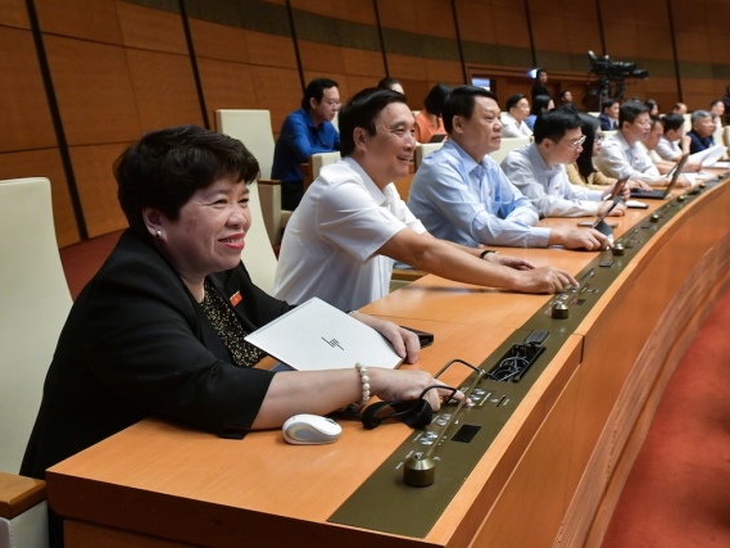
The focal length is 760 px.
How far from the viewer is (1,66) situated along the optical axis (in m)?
3.97

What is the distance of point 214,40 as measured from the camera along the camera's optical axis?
19.6 feet

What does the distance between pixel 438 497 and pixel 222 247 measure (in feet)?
1.74

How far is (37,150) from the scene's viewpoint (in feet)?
13.8

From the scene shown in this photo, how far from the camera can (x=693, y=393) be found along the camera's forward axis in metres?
2.90

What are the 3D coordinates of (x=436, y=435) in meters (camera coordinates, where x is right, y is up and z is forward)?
(0.09, -0.21, 0.97)

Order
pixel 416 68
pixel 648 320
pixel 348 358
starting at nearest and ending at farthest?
pixel 348 358
pixel 648 320
pixel 416 68

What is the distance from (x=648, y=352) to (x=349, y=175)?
1258 mm

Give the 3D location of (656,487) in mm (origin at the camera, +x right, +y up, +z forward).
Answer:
(834, -610, 2172)

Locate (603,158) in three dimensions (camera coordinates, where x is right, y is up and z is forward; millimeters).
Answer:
(1432, 693, 4555)

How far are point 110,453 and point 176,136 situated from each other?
1.57 ft

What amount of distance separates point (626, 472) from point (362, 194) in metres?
1.16

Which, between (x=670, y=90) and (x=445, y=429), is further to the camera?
(x=670, y=90)

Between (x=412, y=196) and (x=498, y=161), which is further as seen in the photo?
(x=498, y=161)

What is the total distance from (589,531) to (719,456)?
2.69ft

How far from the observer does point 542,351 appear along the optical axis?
129 cm

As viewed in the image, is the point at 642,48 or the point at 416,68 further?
the point at 642,48

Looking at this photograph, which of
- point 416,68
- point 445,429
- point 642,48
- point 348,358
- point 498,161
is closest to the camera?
point 445,429

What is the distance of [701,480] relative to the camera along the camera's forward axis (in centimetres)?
220

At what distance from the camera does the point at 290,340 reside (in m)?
1.11

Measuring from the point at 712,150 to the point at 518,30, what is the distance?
21.0 feet

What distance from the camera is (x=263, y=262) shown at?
7.80 ft

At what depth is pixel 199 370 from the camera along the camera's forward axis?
98 cm
